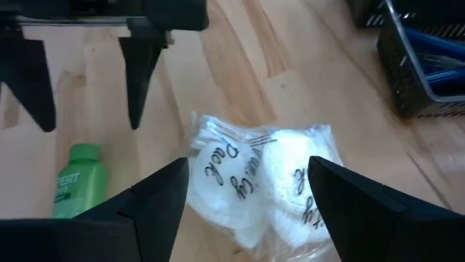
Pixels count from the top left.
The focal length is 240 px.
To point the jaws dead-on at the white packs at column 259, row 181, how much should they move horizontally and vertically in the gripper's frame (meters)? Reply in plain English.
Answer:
You'd go 0.01 m right and 0.04 m down.
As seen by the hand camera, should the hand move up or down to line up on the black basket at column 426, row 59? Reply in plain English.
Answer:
Nudge it up.
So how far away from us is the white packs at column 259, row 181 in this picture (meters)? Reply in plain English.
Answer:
I'd estimate 0.16 m.
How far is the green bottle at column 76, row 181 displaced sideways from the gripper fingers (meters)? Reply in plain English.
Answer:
0.13 m left, roughly.
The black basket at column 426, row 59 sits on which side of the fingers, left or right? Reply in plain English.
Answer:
Right, that's it.
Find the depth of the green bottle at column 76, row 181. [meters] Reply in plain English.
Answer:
The depth is 0.18 m.
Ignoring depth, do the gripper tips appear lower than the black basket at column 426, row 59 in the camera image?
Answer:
Yes.
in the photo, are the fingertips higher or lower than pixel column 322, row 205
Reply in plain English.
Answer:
In the photo, the fingertips appear higher than pixel column 322, row 205.
